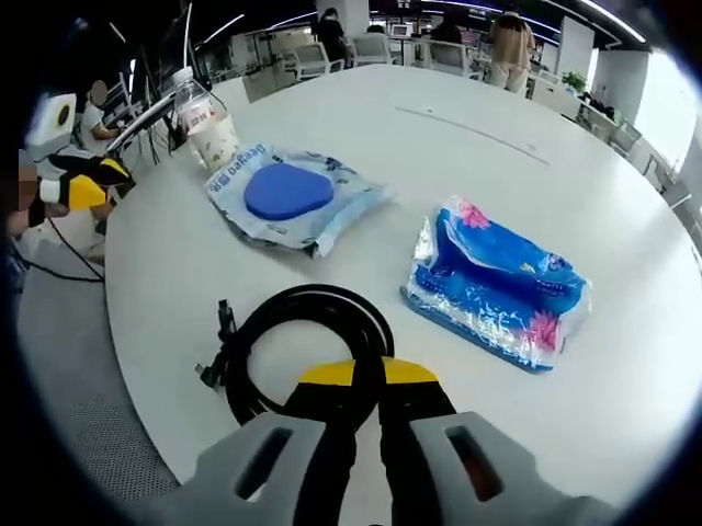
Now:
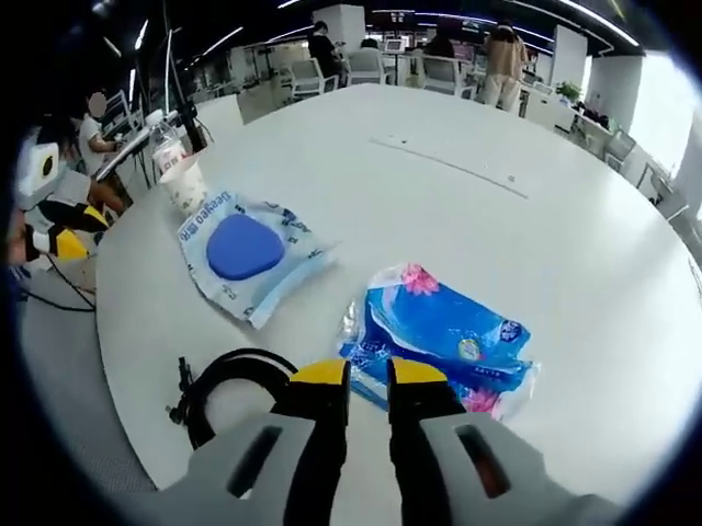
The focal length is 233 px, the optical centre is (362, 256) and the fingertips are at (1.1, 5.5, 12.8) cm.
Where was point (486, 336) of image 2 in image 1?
[538, 265]
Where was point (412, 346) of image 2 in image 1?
[484, 264]
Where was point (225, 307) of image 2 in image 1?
[275, 241]
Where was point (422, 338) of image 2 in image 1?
[491, 257]
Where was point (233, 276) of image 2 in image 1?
[278, 216]
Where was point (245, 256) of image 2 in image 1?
[291, 197]
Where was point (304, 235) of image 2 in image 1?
[354, 177]
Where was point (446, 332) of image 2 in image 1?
[507, 257]
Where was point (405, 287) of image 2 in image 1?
[462, 221]
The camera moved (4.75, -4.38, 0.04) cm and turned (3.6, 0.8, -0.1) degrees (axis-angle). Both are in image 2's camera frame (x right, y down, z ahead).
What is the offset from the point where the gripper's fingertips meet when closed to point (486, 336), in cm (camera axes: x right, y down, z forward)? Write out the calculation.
Same point in image 1: (538, 265)
Lens distortion: too large to triangulate
Depth by eye ≈ 15.1 cm
Right of the camera ≈ 9.4 cm
Down from the camera ≈ 6.2 cm
From the fingertips = (right, down, depth) - fingertips = (9.4, 6.2, 15.1) - (1.1, 5.5, 12.8) = (8.3, 0.7, 2.3) cm
Is that point where the fingertips would close? no
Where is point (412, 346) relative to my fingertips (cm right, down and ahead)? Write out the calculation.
Same point in image 1: (484, 264)
Lens distortion: too large to triangulate
Depth by eye ≈ 13.9 cm
Right of the camera ≈ 3.3 cm
Down from the camera ≈ 5.8 cm
From the fingertips = (right, down, depth) - fingertips = (3.3, 5.8, 13.9) - (1.1, 5.5, 12.8) = (2.2, 0.3, 1.1) cm
Is that point where the fingertips would close? maybe
